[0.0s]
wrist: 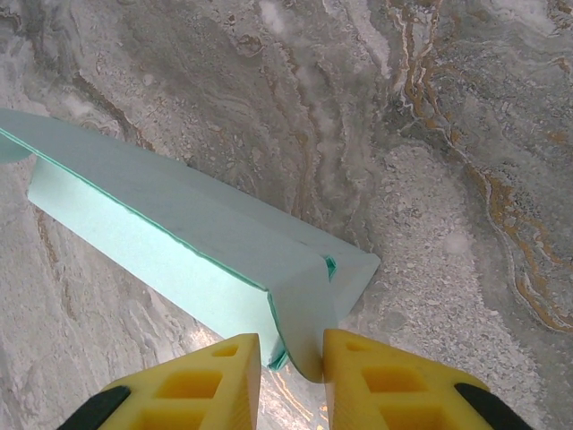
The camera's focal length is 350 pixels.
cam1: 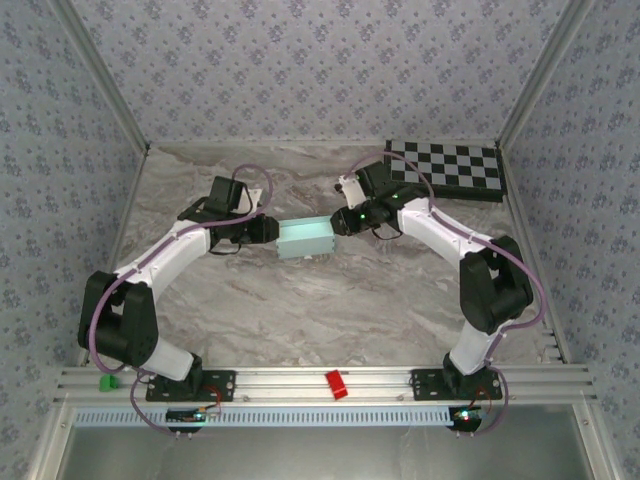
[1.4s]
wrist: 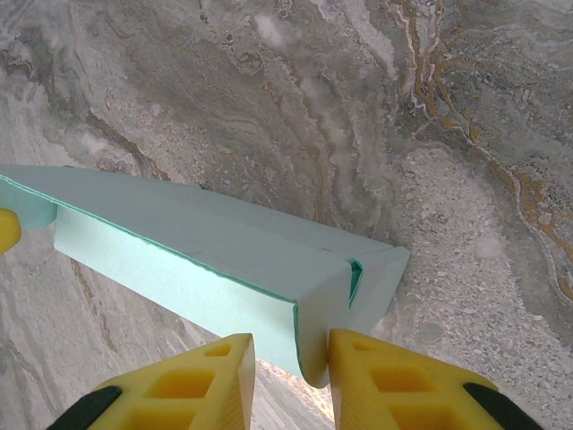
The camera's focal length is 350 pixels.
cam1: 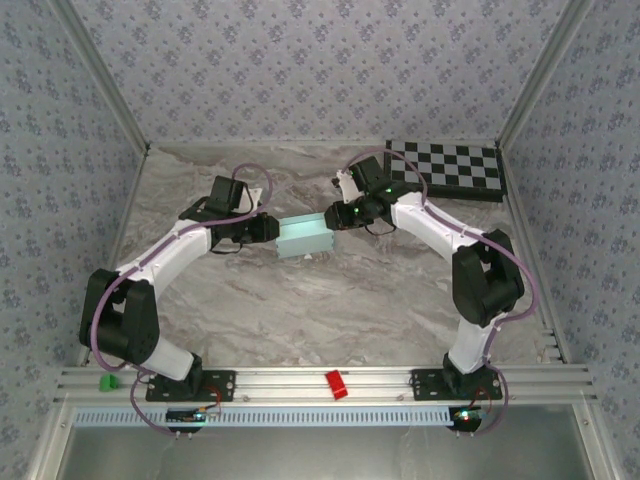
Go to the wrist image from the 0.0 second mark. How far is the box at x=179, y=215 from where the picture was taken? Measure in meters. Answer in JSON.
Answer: {"value_m": 0.111}
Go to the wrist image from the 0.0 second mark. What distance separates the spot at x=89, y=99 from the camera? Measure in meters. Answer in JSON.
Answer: {"value_m": 0.311}
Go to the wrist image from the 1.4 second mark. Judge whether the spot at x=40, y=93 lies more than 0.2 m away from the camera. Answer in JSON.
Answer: {"value": true}
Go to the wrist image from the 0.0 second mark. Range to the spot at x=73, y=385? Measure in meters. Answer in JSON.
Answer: {"value_m": 0.274}
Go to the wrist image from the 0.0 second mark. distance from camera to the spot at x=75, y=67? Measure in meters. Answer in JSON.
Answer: {"value_m": 0.323}
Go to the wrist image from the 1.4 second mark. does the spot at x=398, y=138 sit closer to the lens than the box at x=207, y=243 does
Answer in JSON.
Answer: {"value": false}
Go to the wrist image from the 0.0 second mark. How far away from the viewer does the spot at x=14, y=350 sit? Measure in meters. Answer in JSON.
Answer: {"value_m": 0.303}
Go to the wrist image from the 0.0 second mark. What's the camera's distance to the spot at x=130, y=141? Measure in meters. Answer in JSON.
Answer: {"value_m": 0.286}
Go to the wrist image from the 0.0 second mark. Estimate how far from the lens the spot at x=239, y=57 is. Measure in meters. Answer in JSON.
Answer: {"value_m": 0.258}
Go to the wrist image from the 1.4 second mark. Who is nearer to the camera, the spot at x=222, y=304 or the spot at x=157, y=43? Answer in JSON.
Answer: {"value": "spot at x=222, y=304"}
